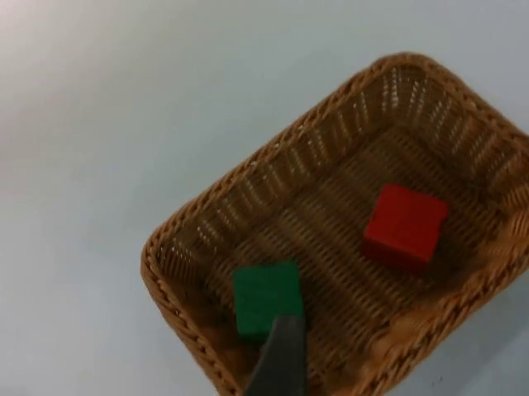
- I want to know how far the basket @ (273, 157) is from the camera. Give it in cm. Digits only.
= 40.3
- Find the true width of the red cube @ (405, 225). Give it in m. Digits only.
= 0.050
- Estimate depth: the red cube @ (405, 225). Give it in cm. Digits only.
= 36.9
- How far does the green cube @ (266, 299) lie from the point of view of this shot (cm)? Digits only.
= 36.0
